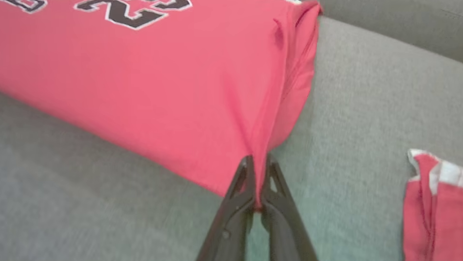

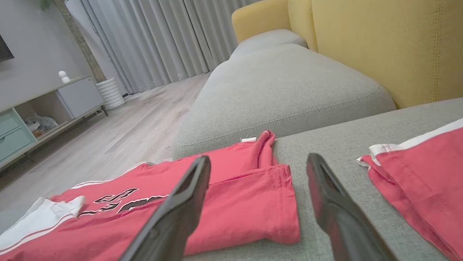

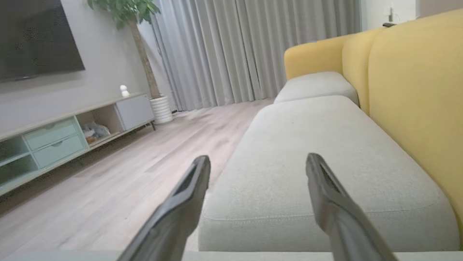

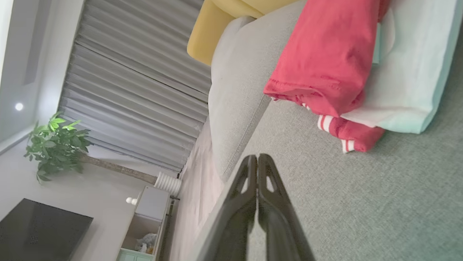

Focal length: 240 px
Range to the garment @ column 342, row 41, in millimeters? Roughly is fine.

The distance between the lens and the garment @ column 342, row 41 is 156 mm.

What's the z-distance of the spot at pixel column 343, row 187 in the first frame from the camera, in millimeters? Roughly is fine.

The spot at pixel column 343, row 187 in the first frame has a depth from the camera of 156 mm.

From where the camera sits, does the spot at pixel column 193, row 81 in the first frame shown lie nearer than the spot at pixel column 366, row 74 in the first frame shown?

Yep

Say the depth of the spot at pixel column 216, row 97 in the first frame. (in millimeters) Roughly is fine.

From the look of it, the spot at pixel column 216, row 97 in the first frame is 165 mm from the camera.

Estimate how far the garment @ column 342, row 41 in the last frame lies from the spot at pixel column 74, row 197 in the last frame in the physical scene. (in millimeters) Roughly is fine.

The spot at pixel column 74, row 197 in the last frame and the garment @ column 342, row 41 in the last frame sit about 3511 mm from each other.

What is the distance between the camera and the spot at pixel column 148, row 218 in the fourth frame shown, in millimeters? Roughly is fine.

The spot at pixel column 148, row 218 in the fourth frame shown has a depth from the camera of 2727 mm.

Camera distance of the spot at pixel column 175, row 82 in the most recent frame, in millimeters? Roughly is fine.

In camera coordinates, the spot at pixel column 175, row 82 in the most recent frame has a depth of 3713 mm.

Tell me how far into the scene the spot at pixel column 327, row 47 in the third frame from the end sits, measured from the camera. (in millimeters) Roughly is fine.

The photo places the spot at pixel column 327, row 47 in the third frame from the end at a depth of 1152 mm.

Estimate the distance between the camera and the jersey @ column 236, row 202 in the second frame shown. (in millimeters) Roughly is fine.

The jersey @ column 236, row 202 in the second frame shown has a depth from the camera of 227 mm.

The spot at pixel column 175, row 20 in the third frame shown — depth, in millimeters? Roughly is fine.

From the lens, the spot at pixel column 175, row 20 in the third frame shown is about 3735 mm away.

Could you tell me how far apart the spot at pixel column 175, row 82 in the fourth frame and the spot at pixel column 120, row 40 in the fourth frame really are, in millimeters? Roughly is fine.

The real-world distance between the spot at pixel column 175, row 82 in the fourth frame and the spot at pixel column 120, row 40 in the fourth frame is approximately 893 mm.

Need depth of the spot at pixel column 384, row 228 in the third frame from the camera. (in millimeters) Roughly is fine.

Relative to the camera, the spot at pixel column 384, row 228 in the third frame sits at a depth of 419 mm.

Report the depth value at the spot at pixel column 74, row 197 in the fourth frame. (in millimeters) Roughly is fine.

The spot at pixel column 74, row 197 in the fourth frame sits 2951 mm from the camera.

